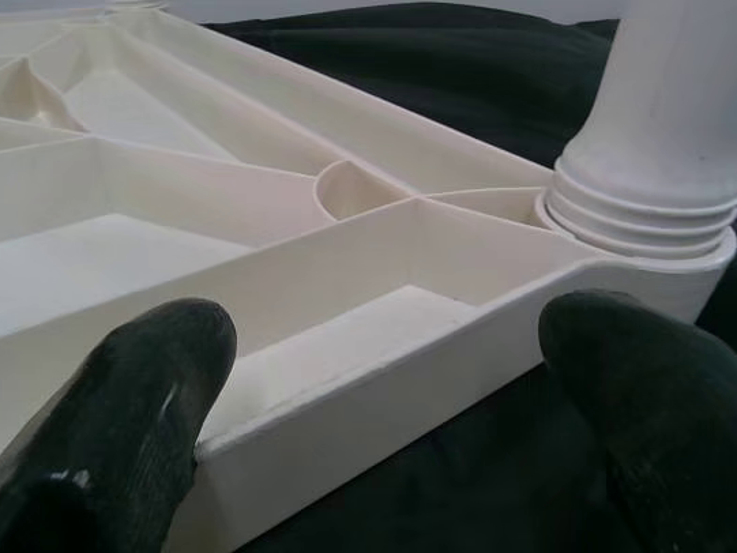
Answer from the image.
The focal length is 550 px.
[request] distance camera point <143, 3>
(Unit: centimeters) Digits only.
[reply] 42.4
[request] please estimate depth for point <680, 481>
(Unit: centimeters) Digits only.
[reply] 6.7
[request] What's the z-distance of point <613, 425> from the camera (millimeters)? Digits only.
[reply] 79
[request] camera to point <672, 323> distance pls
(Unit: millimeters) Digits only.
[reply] 80
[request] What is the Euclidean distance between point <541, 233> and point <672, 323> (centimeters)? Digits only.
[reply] 6.8
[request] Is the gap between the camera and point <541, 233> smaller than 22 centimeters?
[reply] yes
